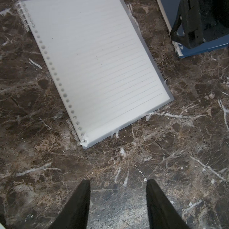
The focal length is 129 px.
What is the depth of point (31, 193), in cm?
18.5
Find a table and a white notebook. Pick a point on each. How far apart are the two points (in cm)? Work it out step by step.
Table: at (193, 158), depth ≈ 24.2 cm
White notebook: at (94, 59), depth ≈ 23.5 cm
Difference across the image ≈ 25.3 cm
Depth difference = 24.2 - 23.5 = 0.7 cm
Straight-line distance = √(difference across the image² + depth difference²) = √(25.3² + 0.7²) = 25.3 cm
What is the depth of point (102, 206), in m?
0.200
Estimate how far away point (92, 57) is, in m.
0.235
